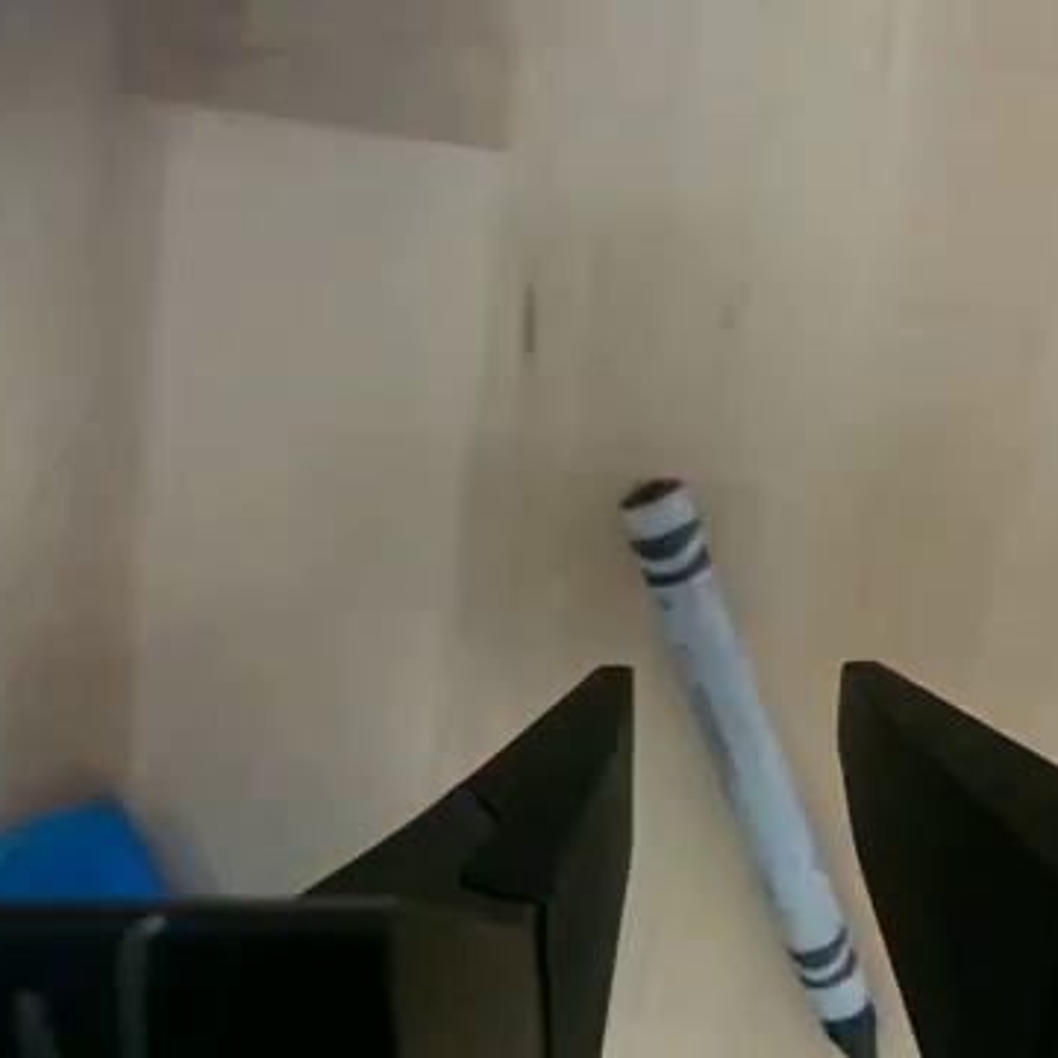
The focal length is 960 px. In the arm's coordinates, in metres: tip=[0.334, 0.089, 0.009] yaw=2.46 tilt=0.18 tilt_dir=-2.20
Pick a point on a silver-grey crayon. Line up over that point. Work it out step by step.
Silver-grey crayon: pixel (742, 759)
Spot straight below the gripper: (742, 656)
Error right in the image ≈ 0.001 m
Error up in the image ≈ -0.014 m
Image right, in the arm's axes = (cos(yaw), sin(yaw)) = (cos(2.46), sin(2.46)) = (-0.777, 0.630)
Image up, in the arm's axes = (-sin(yaw), cos(yaw)) = (-0.630, -0.777)
Move = error right * image right + error up * image up = 0.001 * (-0.777, 0.630) + (-0.014) * (-0.630, -0.777) = (0.008, 0.012) m
New position = tip + move = (0.334, 0.089) + (0.008, 0.012) = (0.342, 0.101) m
Length of the move = sqrt(0.008^2 + 0.012^2) = 0.014 m
Lined up before moving (within 0.02 m)? 0.014 < 0.02, so yes
